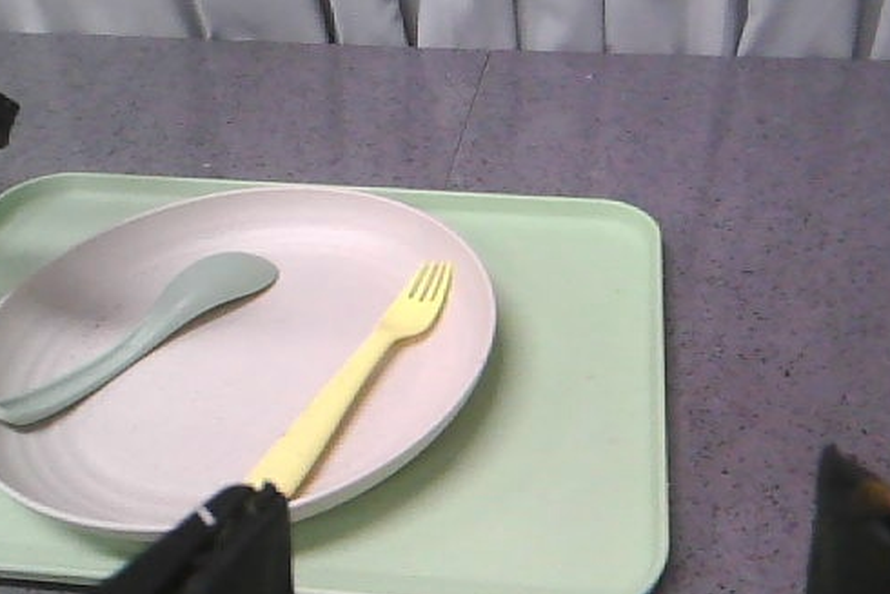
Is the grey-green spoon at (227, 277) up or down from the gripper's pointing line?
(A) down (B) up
A
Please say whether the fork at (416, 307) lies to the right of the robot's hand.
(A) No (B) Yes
A
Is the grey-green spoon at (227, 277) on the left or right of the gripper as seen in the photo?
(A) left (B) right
A
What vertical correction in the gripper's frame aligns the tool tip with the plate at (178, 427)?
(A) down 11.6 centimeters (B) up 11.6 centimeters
A
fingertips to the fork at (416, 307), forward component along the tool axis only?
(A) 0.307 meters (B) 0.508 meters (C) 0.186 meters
A
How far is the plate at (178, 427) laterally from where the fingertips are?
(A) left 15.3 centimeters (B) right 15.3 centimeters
A
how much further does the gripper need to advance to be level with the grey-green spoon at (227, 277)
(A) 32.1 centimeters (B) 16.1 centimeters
A
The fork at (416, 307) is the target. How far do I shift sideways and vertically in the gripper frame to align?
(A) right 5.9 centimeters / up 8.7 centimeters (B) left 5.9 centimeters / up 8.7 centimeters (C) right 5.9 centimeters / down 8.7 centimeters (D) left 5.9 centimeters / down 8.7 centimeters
D
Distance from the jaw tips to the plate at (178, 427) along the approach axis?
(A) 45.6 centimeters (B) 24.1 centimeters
B
